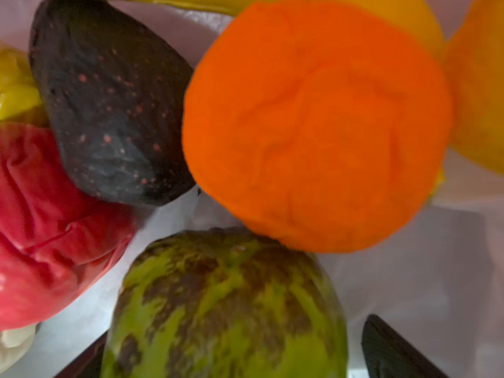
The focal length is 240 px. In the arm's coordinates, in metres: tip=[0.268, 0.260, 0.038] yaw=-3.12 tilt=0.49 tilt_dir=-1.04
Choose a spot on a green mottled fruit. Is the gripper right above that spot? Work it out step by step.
Green mottled fruit: pixel (226, 319)
Going straight down, the gripper lands at: (256, 298)
Gap right in the picture: about 0.005 m (measured in the arm's xy plane; from this camera angle, the point appears left of the landing spot)
Gap up in the picture: about 0.024 m (measured in the arm's xy plane; from this camera angle, the point appears below the landing spot)
Picture right, in the arm's axes = (cos(yaw), sin(yaw)) = (cos(-3.12), sin(-3.12)) = (-1.000, -0.022)
Picture up, in the arm's axes = (-sin(yaw), cos(yaw)) = (0.022, -1.000)
Move = gap right * picture right + gap up * picture up = 0.005 * (-1.000, -0.022) + 0.024 * (0.022, -1.000) = (-0.004, -0.024) m
Goal = tip + move = (0.268, 0.260) + (-0.004, -0.024) = (0.264, 0.236) m
Distance to move = sqrt((-0.004)^2 + (-0.024)^2) = 0.024 m
Lined up (within 0.02 m)? 0.024 >= 0.02, so no
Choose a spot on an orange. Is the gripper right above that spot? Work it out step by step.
Orange: pixel (318, 126)
Going straight down, the gripper lands at: (256, 298)
Gap right in the picture: about 0.026 m
Gap up in the picture: about 0.067 m
Picture right, in the arm's axes = (cos(yaw), sin(yaw)) = (cos(-3.12), sin(-3.12)) = (-1.000, -0.022)
Picture up, in the arm's axes = (-sin(yaw), cos(yaw)) = (0.022, -1.000)
Move = gap right * picture right + gap up * picture up = 0.026 * (-1.000, -0.022) + 0.067 * (0.022, -1.000) = (-0.025, -0.068) m
Goal = tip + move = (0.268, 0.260) + (-0.025, -0.068) = (0.243, 0.192) m
Distance to move = sqrt((-0.025)^2 + (-0.068)^2) = 0.072 m
Lined up (within 0.02 m)? 0.072 >= 0.02, so no
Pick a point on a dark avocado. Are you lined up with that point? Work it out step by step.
Dark avocado: pixel (110, 104)
Going straight down, the gripper lands at: (256, 298)
Gap right in the picture: about -0.035 m
Gap up in the picture: about 0.078 m
Picture right, in the arm's axes = (cos(yaw), sin(yaw)) = (cos(-3.12), sin(-3.12)) = (-1.000, -0.022)
Picture up, in the arm's axes = (-sin(yaw), cos(yaw)) = (0.022, -1.000)
Move = gap right * picture right + gap up * picture up = -0.035 * (-1.000, -0.022) + 0.078 * (0.022, -1.000) = (0.037, -0.077) m
Goal = tip + move = (0.268, 0.260) + (0.037, -0.077) = (0.305, 0.183) m
Distance to move = sqrt(0.037^2 + (-0.077)^2) = 0.085 m
Lined up (within 0.02 m)? 0.085 >= 0.02, so no
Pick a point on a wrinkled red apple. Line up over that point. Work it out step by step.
Wrinkled red apple: pixel (8, 227)
Going straight down, the gripper lands at: (256, 298)
Gap right in the picture: about -0.070 m
Gap up in the picture: about 0.042 m
Picture right, in the arm's axes = (cos(yaw), sin(yaw)) = (cos(-3.12), sin(-3.12)) = (-1.000, -0.022)
Picture up, in the arm's axes = (-sin(yaw), cos(yaw)) = (0.022, -1.000)
Move = gap right * picture right + gap up * picture up = -0.070 * (-1.000, -0.022) + 0.042 * (0.022, -1.000) = (0.071, -0.040) m
Goal = tip + move = (0.268, 0.260) + (0.071, -0.040) = (0.339, 0.220) m
Distance to move = sqrt(0.071^2 + (-0.040)^2) = 0.081 m
Lined up before moving (within 0.02 m)? 0.081 >= 0.02, so no
